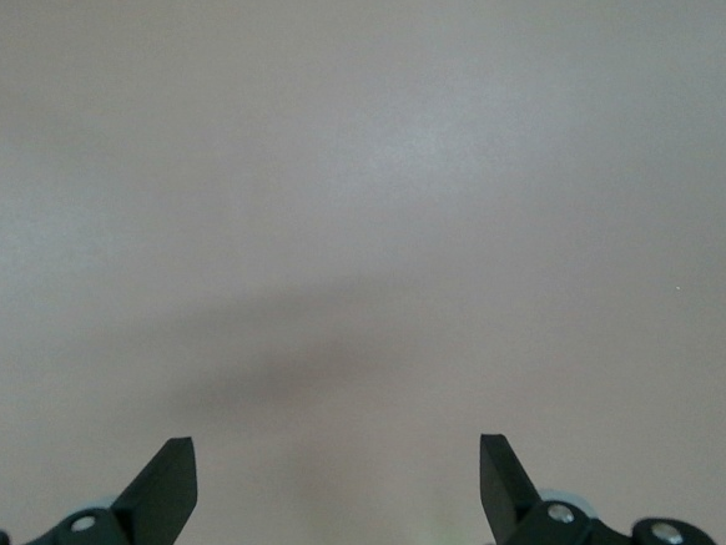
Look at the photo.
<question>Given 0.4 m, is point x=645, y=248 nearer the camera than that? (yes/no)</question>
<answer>No.</answer>
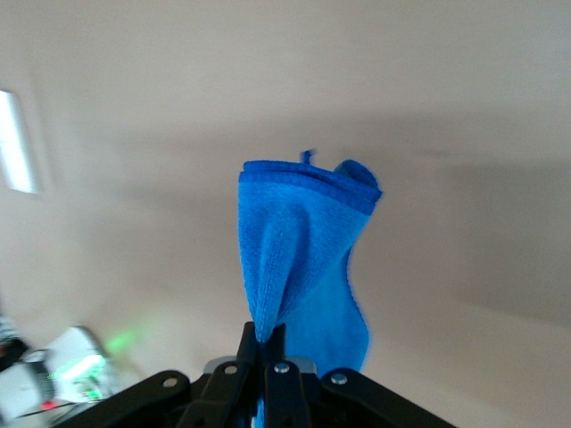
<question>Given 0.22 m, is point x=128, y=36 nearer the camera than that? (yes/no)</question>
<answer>No.</answer>
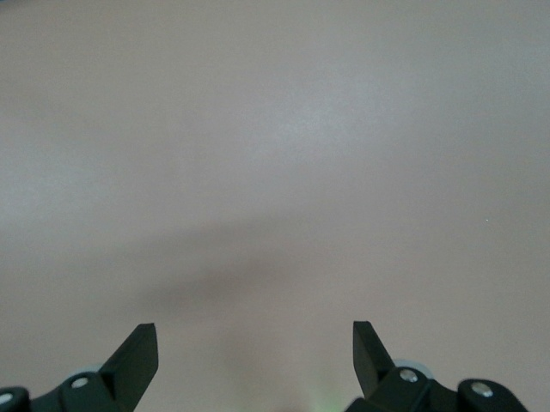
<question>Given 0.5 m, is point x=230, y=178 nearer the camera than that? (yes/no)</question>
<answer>No.</answer>
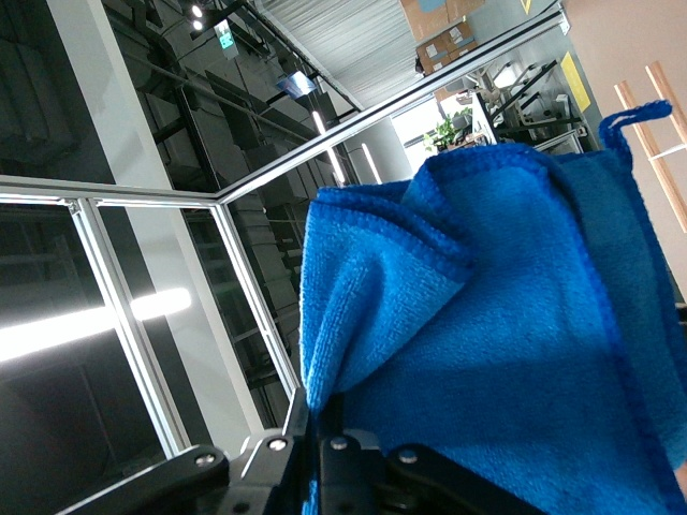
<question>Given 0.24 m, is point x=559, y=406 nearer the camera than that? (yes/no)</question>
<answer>Yes.</answer>
